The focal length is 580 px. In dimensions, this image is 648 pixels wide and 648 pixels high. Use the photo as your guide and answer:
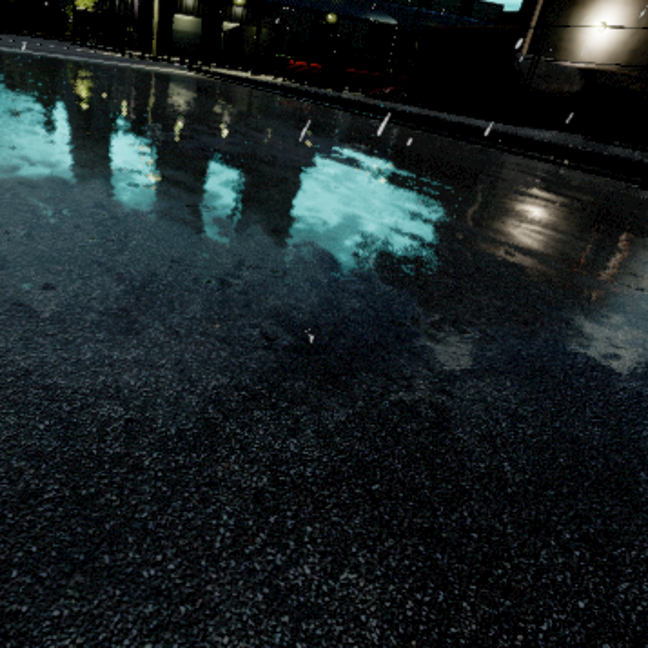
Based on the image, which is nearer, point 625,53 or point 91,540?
point 91,540

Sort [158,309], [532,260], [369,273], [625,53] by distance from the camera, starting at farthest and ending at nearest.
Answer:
[625,53] → [532,260] → [369,273] → [158,309]

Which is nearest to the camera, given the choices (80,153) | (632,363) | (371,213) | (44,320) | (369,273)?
(44,320)

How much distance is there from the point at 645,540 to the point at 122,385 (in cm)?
140

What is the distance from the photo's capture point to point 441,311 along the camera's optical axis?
279 cm

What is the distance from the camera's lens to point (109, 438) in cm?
139

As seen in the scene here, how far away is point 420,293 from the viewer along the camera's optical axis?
2.99 m

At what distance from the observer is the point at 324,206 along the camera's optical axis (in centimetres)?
460

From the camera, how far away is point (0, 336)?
5.77ft

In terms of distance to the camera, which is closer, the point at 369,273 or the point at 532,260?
the point at 369,273

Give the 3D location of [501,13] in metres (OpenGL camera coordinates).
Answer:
(21.61, 38.76, -84.99)

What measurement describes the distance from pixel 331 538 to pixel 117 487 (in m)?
0.49

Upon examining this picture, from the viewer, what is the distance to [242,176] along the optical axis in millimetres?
5209

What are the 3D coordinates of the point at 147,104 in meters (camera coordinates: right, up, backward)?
(-3.16, 3.84, -10.51)

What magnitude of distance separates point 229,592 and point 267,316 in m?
1.42

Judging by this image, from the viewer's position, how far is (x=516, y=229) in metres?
4.93

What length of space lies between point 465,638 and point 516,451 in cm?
77

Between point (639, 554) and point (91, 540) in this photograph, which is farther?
point (639, 554)

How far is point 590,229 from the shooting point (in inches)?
215

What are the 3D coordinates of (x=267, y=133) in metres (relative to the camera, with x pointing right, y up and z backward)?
(-0.88, 2.72, -8.88)

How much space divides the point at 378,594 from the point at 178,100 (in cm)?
1269

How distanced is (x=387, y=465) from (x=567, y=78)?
22.1 m

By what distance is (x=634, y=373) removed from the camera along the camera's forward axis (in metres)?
2.50
